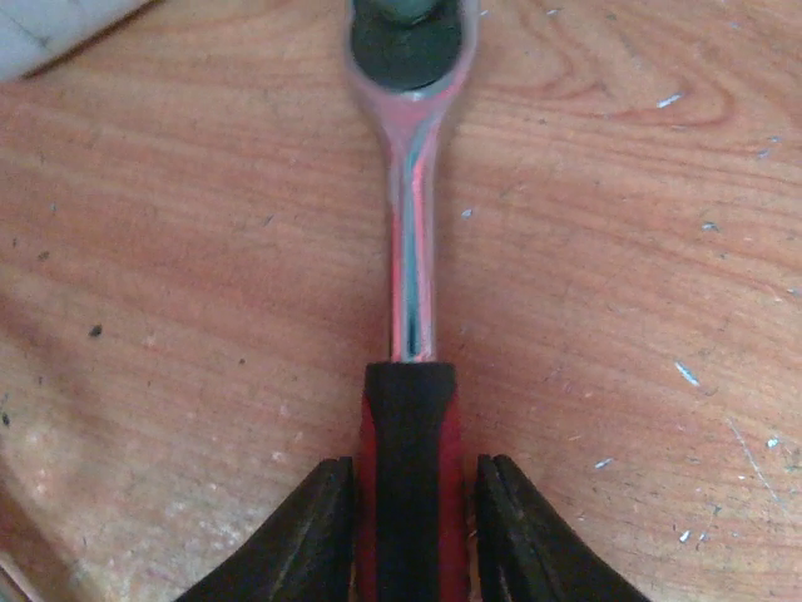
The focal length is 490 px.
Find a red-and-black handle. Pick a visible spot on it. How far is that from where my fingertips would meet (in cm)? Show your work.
Where the fingertips would meet: at (413, 479), depth ≈ 9.5 cm
Red-and-black handle: at (410, 529), depth ≈ 8.1 cm
Ahead = object depth − fingertip depth = 8.1 − 9.5 = -1.4 cm
Right of the fingertips ≈ -0.1 cm
Down from the fingertips ≈ 0.4 cm
Distance = √(ahead² + right² + down²) = √((-1.4)² + (-0.1)² + 0.4²) = 1.5 cm
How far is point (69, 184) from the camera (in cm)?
10.4
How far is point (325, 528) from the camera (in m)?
0.07
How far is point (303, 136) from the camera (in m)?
0.10
